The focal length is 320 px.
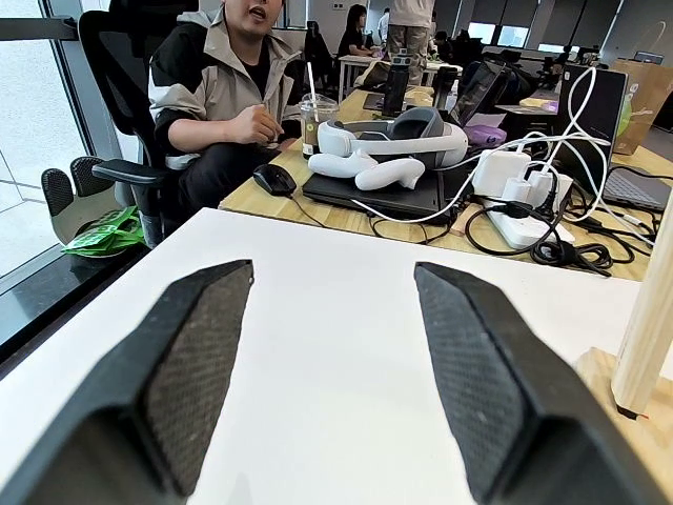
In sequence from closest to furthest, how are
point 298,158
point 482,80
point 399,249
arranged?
point 399,249, point 298,158, point 482,80

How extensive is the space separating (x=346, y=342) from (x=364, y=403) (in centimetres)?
6.4

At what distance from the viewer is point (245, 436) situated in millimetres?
234

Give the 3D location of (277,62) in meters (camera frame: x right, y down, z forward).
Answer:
(-0.181, -0.629, 1.015)

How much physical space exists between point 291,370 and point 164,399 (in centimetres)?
23.7

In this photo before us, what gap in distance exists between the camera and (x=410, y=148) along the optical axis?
591 mm

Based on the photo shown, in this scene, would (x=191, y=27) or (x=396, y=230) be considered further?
(x=191, y=27)

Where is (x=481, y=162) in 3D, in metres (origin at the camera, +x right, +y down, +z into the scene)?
(0.258, -0.174, 0.562)

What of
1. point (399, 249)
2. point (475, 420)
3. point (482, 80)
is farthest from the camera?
point (482, 80)

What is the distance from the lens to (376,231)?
49.9 cm

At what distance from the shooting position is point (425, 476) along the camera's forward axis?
221 millimetres

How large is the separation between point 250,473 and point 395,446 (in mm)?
104

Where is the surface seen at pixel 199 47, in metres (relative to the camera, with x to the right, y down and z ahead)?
(-0.368, -0.581, 0.871)

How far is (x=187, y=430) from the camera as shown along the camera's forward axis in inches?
2.47

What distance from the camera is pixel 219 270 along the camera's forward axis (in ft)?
0.28

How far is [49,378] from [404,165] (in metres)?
0.53

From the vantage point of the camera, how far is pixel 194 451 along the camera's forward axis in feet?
0.21

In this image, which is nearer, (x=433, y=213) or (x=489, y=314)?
(x=489, y=314)

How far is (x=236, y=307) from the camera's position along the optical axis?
0.281 feet

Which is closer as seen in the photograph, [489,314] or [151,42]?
[489,314]

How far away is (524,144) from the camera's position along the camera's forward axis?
0.55 meters

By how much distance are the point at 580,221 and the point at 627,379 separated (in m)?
0.44

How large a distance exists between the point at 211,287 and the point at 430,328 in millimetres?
58
